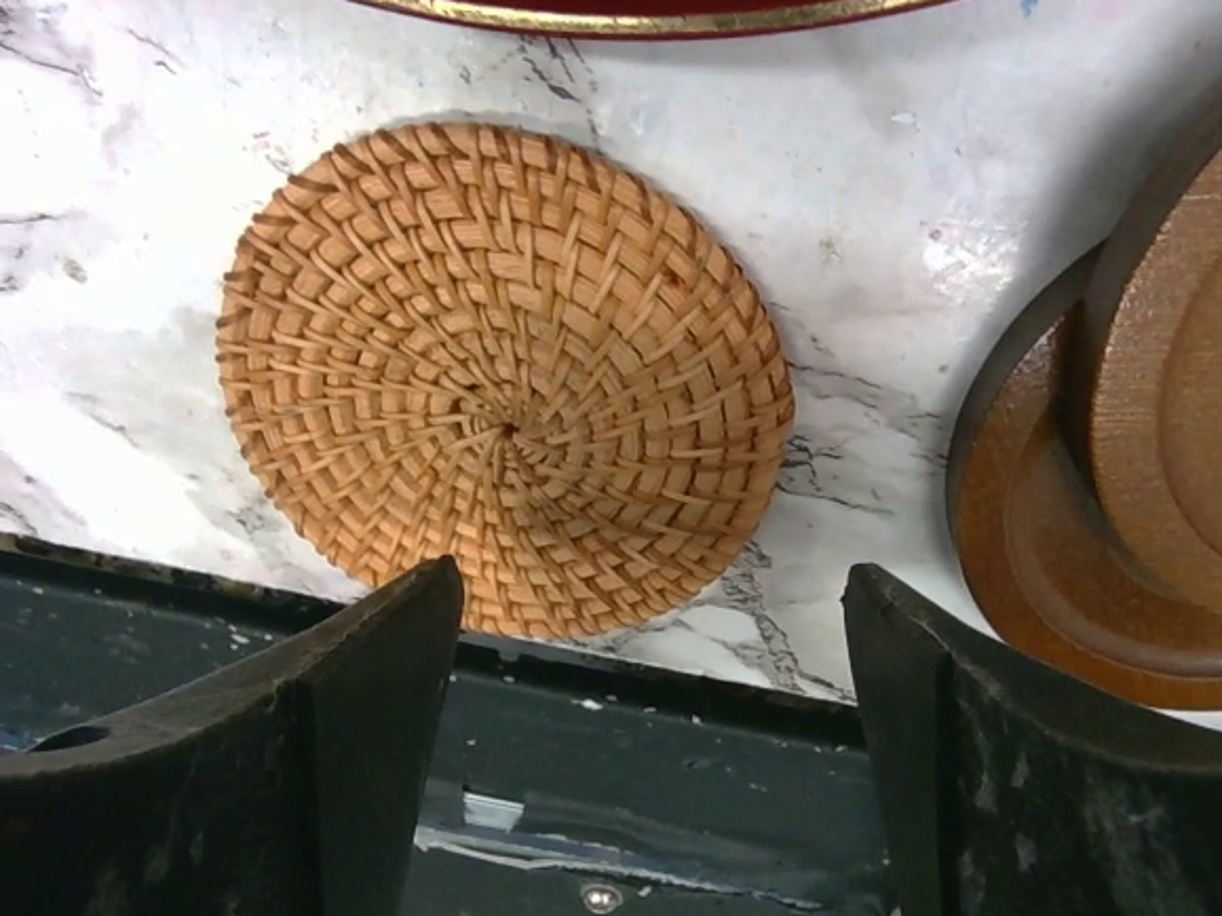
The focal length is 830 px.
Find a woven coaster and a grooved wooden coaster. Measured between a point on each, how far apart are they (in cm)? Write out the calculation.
Woven coaster: at (494, 359), depth ≈ 15.0 cm
Grooved wooden coaster: at (1052, 577), depth ≈ 16.0 cm
Difference across the image ≈ 11.3 cm
Depth difference = 16.0 - 15.0 = 1.0 cm
Straight-line distance = √(difference across the image² + depth difference²) = √(11.3² + 1.0²) = 11.3 cm
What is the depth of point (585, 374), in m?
0.149
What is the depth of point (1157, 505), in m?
0.134
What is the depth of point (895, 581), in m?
0.131
